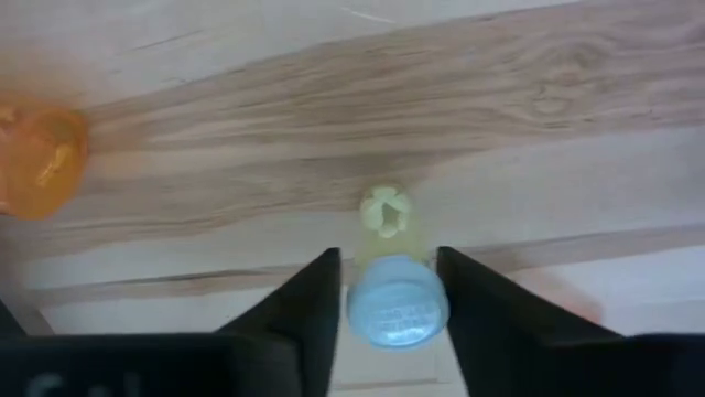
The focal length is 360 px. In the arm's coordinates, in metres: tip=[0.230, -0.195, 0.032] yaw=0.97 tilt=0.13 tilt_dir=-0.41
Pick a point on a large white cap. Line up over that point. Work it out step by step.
Large white cap: pixel (398, 302)
Where the gripper would land: (388, 264)
Offset right in the image ≈ 0.000 m
Offset up in the image ≈ 0.006 m (measured parallel to the ground, though from here the point appears below the landing spot)
Image right, in the arm's axes = (cos(yaw), sin(yaw)) = (cos(0.97), sin(0.97)) = (0.565, 0.825)
Image up, in the arm's axes = (-sin(yaw), cos(yaw)) = (-0.825, 0.565)
Move = offset right · image right + offset up · image up = 0.000 · (0.565, 0.825) + 0.006 · (-0.825, 0.565) = (-0.005, 0.003) m
Goal = tip + move = (0.230, -0.195) + (-0.005, 0.003) = (0.225, -0.192) m
Length of the move = √((-0.005)² + 0.003²) = 0.006 m
Lined up before moving (within 0.02 m)? 0.006 < 0.02, so yes
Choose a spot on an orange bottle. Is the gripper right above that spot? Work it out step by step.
Orange bottle: pixel (42, 130)
Where the gripper would land: (388, 264)
Offset right in the image ≈ -0.116 m
Offset up in the image ≈ 0.035 m
Image right, in the arm's axes = (cos(yaw), sin(yaw)) = (cos(0.97), sin(0.97)) = (0.565, 0.825)
Image up, in the arm's axes = (-sin(yaw), cos(yaw)) = (-0.825, 0.565)
Move = offset right · image right + offset up · image up = -0.116 · (0.565, 0.825) + 0.035 · (-0.825, 0.565) = (-0.094, -0.076) m
Goal = tip + move = (0.230, -0.195) + (-0.094, -0.076) = (0.136, -0.271) m
Length of the move = √((-0.094)² + (-0.076)²) = 0.121 m
Lined up (within 0.02 m)? 0.121 ≥ 0.02, so no
